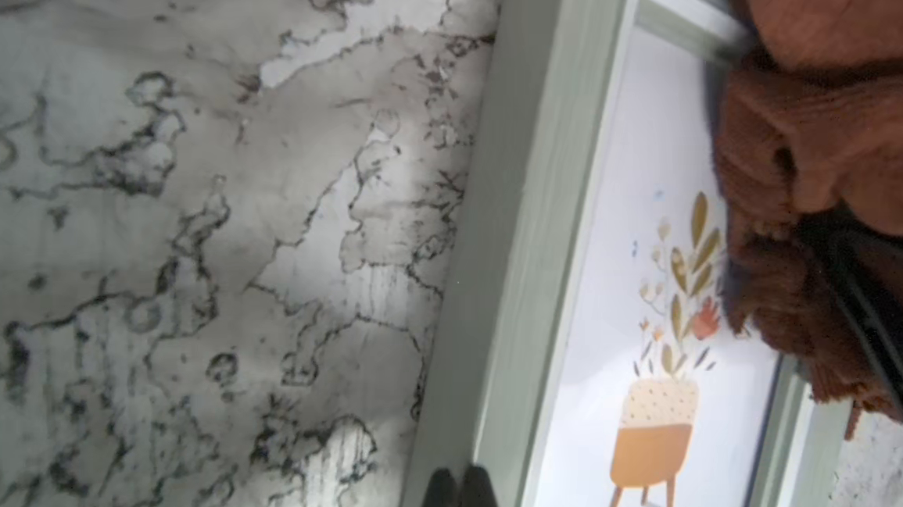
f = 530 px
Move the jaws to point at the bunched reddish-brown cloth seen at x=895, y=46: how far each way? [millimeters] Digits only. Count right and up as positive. 77, 69
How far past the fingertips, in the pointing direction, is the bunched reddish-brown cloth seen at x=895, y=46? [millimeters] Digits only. 28
